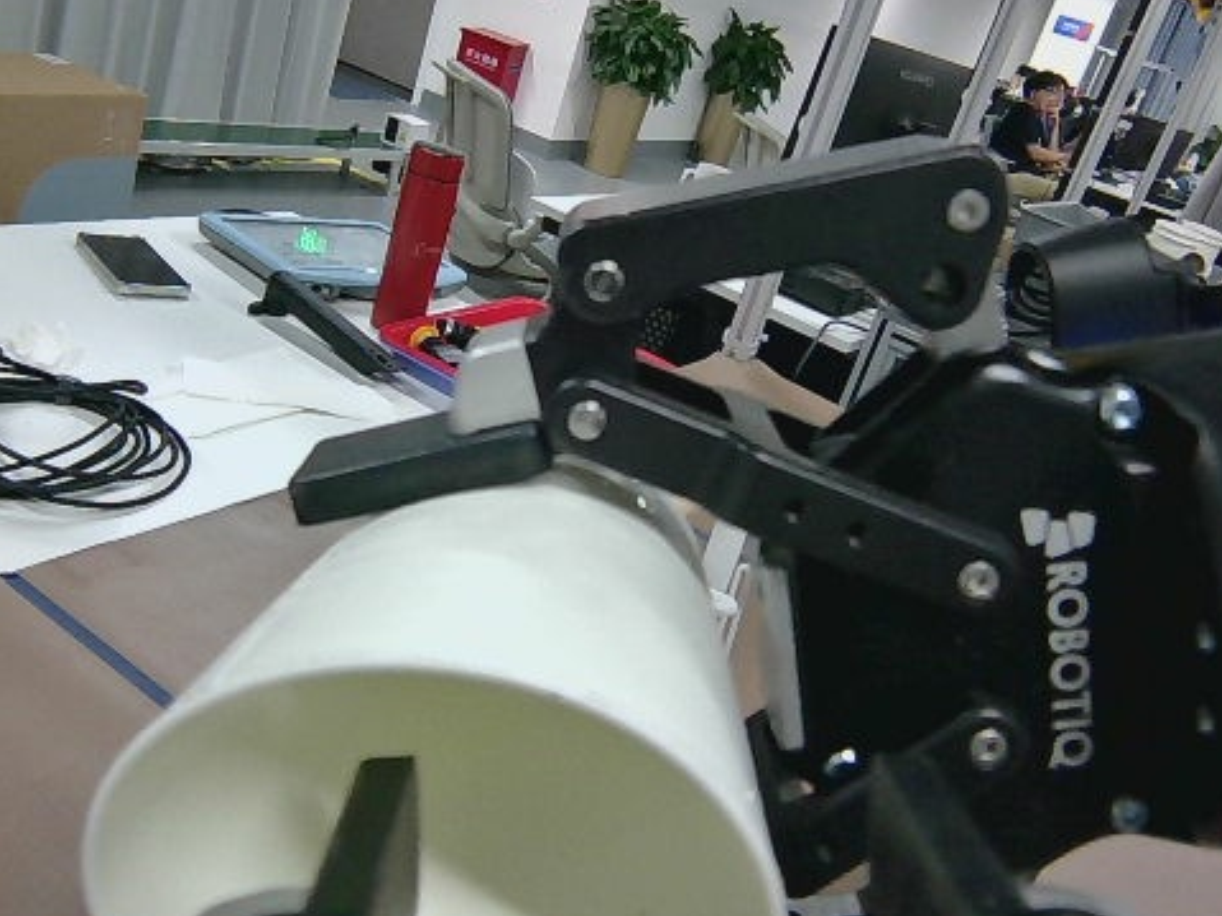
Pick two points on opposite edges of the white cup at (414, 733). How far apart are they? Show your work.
Physical size ≈ 7.6 cm
Endpoints: (144, 733), (741, 733)
Size in pixels = 741 - 144 = 597 px
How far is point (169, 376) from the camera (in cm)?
112.1
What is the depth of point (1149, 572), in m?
0.164
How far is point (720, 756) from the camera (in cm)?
14.2
